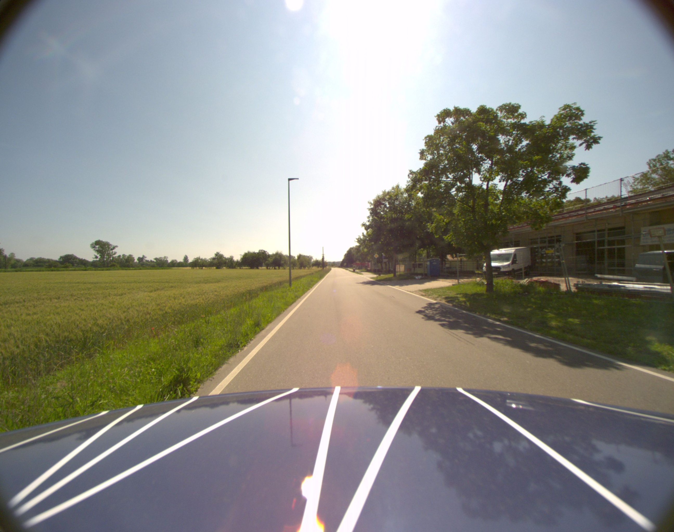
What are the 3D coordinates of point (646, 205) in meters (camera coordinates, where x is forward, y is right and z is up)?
(13.39, 17.42, 3.55)

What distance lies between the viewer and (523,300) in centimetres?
901

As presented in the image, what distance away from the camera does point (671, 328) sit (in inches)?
195

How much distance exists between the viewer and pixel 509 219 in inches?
420

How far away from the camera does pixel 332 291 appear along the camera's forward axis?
1569 cm

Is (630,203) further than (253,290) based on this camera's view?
Yes

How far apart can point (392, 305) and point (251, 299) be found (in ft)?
23.0

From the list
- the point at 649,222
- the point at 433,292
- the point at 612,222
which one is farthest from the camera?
the point at 612,222

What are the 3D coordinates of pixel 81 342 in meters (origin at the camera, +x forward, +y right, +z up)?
(4.46, -4.83, -1.38)

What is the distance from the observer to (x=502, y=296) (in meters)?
10.1

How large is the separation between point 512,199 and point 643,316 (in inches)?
206

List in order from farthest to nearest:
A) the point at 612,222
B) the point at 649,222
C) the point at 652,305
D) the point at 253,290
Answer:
the point at 612,222 > the point at 649,222 > the point at 253,290 > the point at 652,305

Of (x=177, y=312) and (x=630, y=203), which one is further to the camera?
(x=630, y=203)

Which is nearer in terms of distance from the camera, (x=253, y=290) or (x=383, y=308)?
(x=383, y=308)

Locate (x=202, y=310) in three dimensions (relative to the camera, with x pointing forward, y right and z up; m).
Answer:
(7.83, -4.48, -1.37)

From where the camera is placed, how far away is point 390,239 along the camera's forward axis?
25.8 metres

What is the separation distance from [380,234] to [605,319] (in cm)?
1927

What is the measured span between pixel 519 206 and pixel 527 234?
64.4 feet

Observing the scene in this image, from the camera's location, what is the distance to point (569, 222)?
699 inches

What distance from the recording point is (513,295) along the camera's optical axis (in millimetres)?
9849

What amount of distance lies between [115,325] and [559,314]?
37.6ft

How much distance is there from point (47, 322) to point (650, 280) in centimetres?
2078

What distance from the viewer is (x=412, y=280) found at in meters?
22.4
